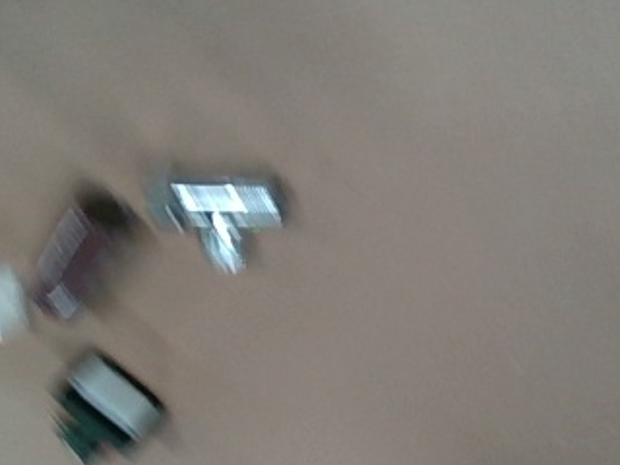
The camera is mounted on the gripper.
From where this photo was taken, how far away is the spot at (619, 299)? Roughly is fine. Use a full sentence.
From the lens, the spot at (619, 299) is about 31 cm away.
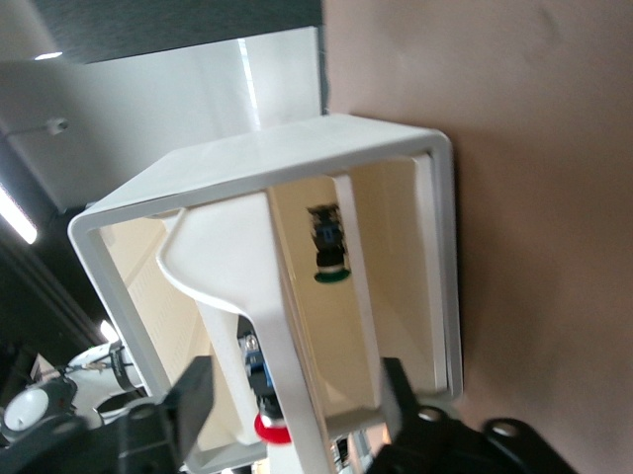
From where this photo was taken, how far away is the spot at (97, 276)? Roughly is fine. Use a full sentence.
From the lens, the spot at (97, 276) is about 29 cm away.
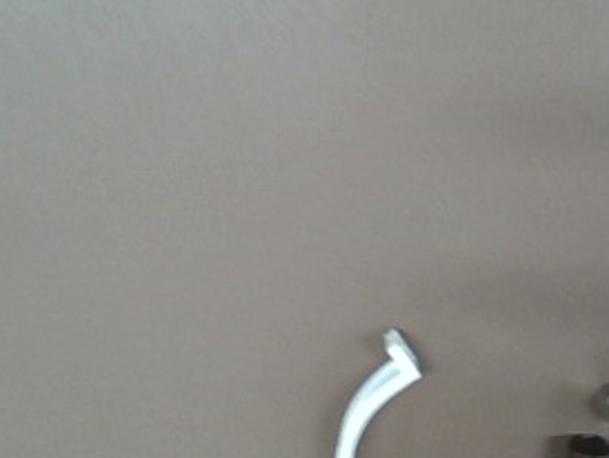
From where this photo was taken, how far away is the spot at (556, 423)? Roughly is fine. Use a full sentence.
From the lens, the spot at (556, 423) is about 53 cm away.
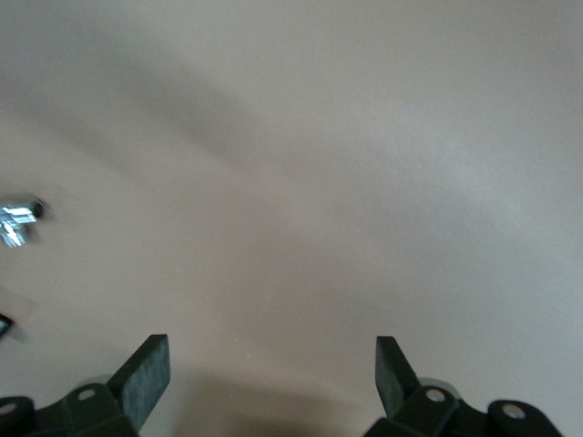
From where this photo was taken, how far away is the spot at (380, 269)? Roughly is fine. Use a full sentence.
From the lens, the spot at (380, 269) is about 35 cm away.
